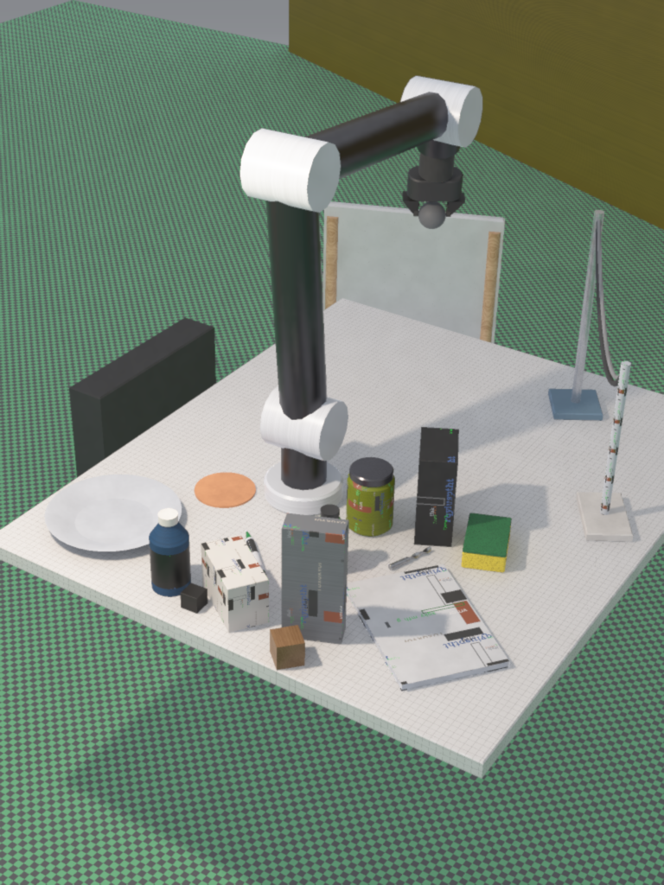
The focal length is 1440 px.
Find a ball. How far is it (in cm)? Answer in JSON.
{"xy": [431, 214], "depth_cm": 260.8}
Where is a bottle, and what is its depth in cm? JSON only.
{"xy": [169, 555], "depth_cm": 216.8}
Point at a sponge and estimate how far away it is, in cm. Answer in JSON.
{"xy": [486, 542], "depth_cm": 228.6}
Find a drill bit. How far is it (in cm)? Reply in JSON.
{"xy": [408, 558], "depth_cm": 229.1}
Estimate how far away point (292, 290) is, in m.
2.18
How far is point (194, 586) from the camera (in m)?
2.19
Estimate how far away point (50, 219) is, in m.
5.37
